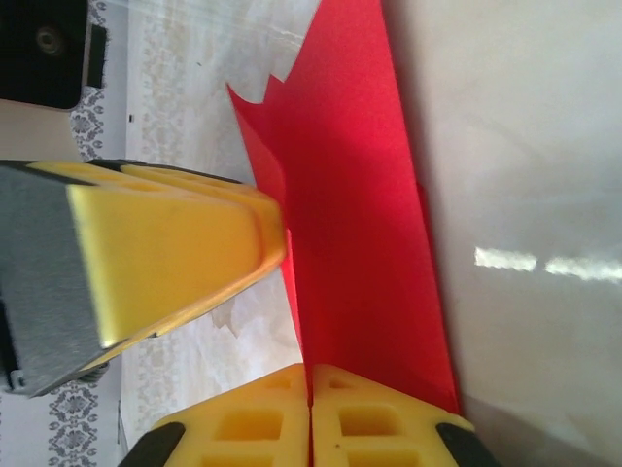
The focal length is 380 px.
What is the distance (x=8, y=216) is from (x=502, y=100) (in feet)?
0.316

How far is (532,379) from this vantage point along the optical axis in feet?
0.203

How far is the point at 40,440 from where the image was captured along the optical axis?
0.602 metres

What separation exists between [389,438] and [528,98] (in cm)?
6.0

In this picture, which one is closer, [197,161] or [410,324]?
[410,324]

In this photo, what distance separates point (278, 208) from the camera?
112mm

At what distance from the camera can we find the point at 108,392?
63.6 centimetres

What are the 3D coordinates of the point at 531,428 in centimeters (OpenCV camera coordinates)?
(3.6, 3.1, 6.2)

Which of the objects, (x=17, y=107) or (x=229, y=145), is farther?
(x=229, y=145)

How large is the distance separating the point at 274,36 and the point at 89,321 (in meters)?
0.124

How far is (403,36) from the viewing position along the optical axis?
8.8 cm

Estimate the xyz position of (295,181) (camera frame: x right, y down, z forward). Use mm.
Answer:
(-5, -18, 122)

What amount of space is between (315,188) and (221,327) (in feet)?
0.364

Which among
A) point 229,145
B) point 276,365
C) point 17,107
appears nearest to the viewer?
point 17,107

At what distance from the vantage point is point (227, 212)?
0.088 meters

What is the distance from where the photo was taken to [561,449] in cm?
5.8

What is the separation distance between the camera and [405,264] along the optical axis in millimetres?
84
